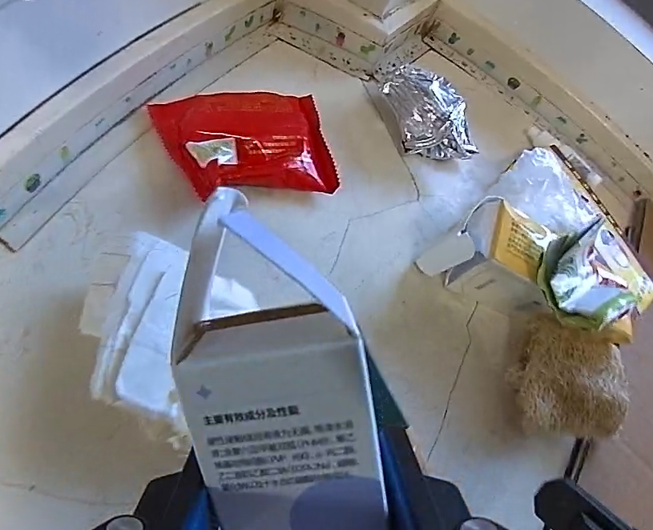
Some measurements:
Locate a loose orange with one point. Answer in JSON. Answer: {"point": null}
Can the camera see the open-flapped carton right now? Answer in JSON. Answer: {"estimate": true}
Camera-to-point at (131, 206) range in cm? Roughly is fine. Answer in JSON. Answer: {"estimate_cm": 24}
